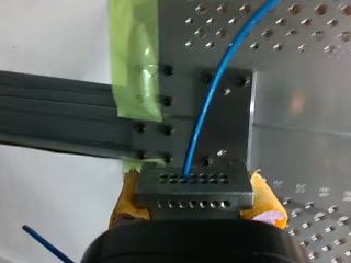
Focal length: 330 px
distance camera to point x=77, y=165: 0.385 m
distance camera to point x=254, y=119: 0.300 m
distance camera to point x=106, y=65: 0.339 m
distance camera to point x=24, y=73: 0.386 m
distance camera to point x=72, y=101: 0.372 m
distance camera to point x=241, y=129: 0.301 m
